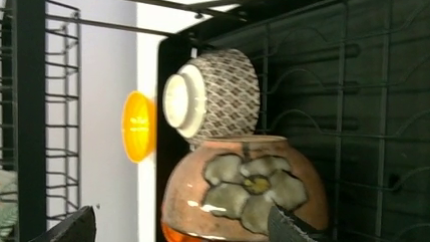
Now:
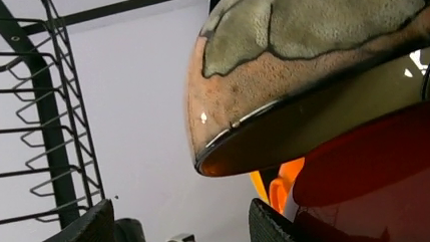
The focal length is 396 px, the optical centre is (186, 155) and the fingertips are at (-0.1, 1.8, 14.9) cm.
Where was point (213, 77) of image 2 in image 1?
[208, 212]
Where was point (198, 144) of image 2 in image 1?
[184, 228]
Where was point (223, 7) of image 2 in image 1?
[221, 174]
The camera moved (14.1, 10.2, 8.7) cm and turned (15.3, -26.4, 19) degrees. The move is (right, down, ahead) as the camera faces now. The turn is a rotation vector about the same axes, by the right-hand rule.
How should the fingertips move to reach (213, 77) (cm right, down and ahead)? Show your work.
Same point in image 1: (208, 212)
Lens distortion: small
Without the rotation = (208, 212) rotated by (-15.3, 26.4, -19) degrees = (464, 298)
Shift in x = 464 - 213 = 251 px
Pixels from centre = 464 - 186 = 278 px
Depth = (focal length · move right - pixels from centre · move ahead) / shift = (396 · 14.1 - 278 · 8.7) / 251 = (5583.6 - 2418.6) / 251 = 3165 / 251 = 12.6 cm
Right of the camera = (x - centre x) · depth / focal length = (213 - 186) · 12.6 / 396 = 0.9 cm
Down from the camera = (y - centre y) · depth / focal length = (77 - 155) · 12.6 / 396 = -2.5 cm
From the fingertips = (right, down, depth) - fingertips = (0.9, -2.5, 12.6) - (-0.1, 1.8, 14.9) = (1.0, -4.3, -2.3) cm
If I closed now, would that point be between the fingertips? no
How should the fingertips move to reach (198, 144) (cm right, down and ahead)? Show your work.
Same point in image 1: (184, 228)
Lens distortion: small
Without the rotation = (184, 228) rotated by (-15.3, 26.4, -19) degrees = (440, 325)
Shift in x = 440 - 198 = 242 px
Pixels from centre = 440 - 186 = 254 px
Depth = (focal length · move right - pixels from centre · move ahead) / shift = (396 · 14.1 - 254 · 8.7) / 242 = (5583.6 - 2209.8) / 242 = 3373.8 / 242 = 13.9 cm
Right of the camera = (x - centre x) · depth / focal length = (198 - 186) · 13.9 / 396 = 0.4 cm
Down from the camera = (y - centre y) · depth / focal length = (144 - 155) · 13.9 / 396 = -0.4 cm
From the fingertips = (right, down, depth) - fingertips = (0.4, -0.4, 13.9) - (-0.1, 1.8, 14.9) = (0.5, -2.2, -1.0) cm
If I closed now, would that point be between the fingertips? no
